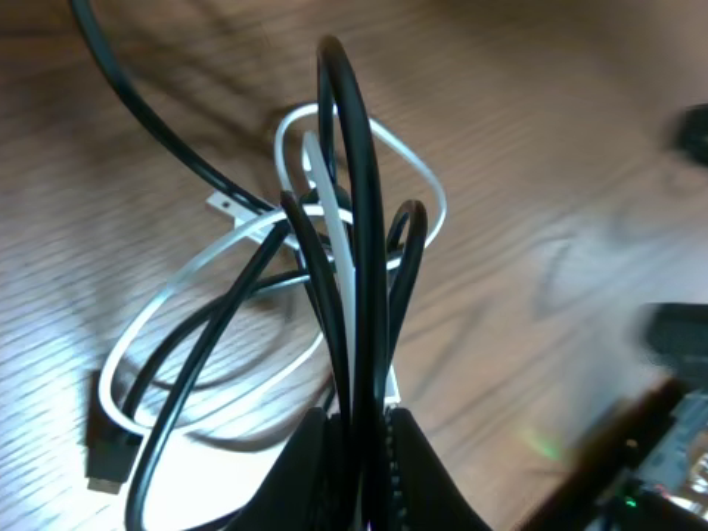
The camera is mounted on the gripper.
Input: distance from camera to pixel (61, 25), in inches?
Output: 6.1 in
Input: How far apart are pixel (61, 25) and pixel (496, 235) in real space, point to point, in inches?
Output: 9.0 in
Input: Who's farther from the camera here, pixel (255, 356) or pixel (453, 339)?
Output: pixel (453, 339)
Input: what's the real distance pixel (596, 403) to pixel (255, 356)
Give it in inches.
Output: 11.9 in
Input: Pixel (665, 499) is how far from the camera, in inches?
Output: 14.2 in
